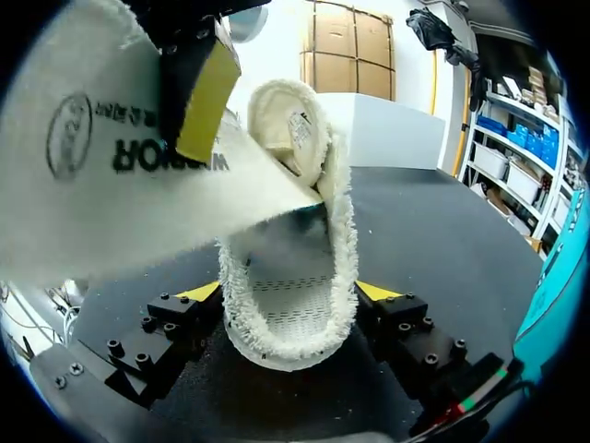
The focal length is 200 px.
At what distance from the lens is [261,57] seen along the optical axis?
1.061m

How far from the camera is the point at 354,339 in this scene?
0.326 ft

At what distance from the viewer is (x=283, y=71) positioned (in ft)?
3.789

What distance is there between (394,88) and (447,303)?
1.742 metres

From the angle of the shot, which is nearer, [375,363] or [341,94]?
[375,363]

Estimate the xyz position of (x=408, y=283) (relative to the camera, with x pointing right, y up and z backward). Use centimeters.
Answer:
(9.3, -5.3, -13.2)

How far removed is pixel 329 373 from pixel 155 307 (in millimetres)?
95

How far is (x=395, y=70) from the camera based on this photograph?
1.128m

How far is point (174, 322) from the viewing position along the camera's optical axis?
0.062m

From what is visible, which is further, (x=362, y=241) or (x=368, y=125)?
(x=368, y=125)

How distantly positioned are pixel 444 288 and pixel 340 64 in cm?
153.6

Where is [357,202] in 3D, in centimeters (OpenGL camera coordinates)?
(8.0, 2.0, -23.8)

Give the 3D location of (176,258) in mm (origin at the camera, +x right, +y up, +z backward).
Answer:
(-105, -36, -149)

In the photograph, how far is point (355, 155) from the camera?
0.342 meters

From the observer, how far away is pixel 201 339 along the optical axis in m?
0.070

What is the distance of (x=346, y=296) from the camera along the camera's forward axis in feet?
0.260

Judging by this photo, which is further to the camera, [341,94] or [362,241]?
[341,94]

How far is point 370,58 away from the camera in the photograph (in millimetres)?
1058

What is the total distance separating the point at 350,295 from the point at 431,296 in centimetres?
9.7

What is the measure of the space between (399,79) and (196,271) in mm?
1897

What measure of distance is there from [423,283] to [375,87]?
1.612 m

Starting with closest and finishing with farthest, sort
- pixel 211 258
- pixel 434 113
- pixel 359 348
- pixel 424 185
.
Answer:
pixel 359 348 < pixel 211 258 < pixel 424 185 < pixel 434 113

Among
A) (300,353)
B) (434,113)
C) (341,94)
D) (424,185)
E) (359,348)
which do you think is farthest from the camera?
(434,113)
